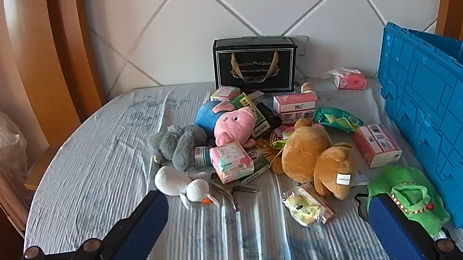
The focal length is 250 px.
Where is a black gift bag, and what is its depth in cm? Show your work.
Position in the image: (254, 65)
Opposite edges: (213, 66), (295, 64)
Size in pixels = sqrt((295 - 213)^2 + (66 - 64)^2) = 82 px
Real size: about 28.0 cm
Depth = focal length * real size / size in pixels = 250 * 28.0 / 82 = 85.4 cm
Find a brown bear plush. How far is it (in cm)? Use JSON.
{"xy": [321, 161], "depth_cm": 45.7}
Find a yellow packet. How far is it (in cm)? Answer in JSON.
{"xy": [307, 204], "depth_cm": 44.9}
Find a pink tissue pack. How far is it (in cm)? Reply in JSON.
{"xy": [349, 79], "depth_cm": 88.5}
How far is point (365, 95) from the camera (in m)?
0.861
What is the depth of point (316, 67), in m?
0.972
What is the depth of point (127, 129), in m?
0.698
